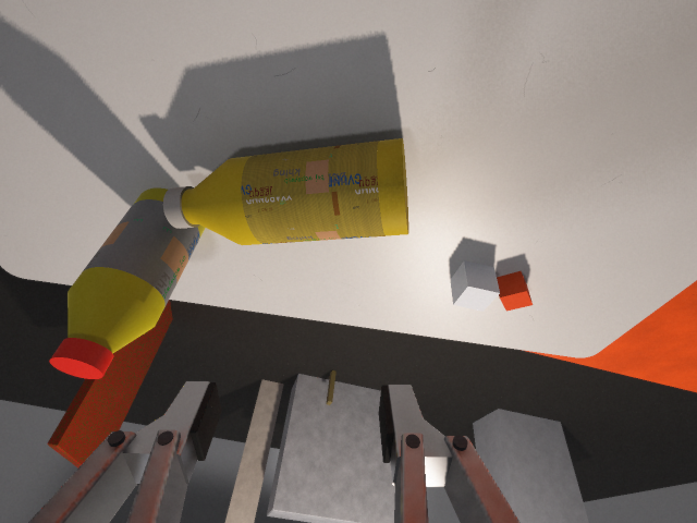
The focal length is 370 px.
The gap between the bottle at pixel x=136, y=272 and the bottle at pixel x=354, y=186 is 0.010 metres.
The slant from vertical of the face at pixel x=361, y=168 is 27 deg.
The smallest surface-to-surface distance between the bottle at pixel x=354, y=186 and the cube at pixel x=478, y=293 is 0.091 metres.
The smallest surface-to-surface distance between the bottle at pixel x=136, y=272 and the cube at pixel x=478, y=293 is 0.232 metres.
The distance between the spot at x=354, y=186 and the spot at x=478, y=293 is 0.166 metres.
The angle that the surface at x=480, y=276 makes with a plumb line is 0 deg.
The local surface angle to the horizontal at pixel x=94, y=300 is 61 deg.
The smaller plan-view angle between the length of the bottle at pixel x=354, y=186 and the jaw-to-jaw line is 12 deg.
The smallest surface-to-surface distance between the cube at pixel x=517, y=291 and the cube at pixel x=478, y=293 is 0.008 metres.
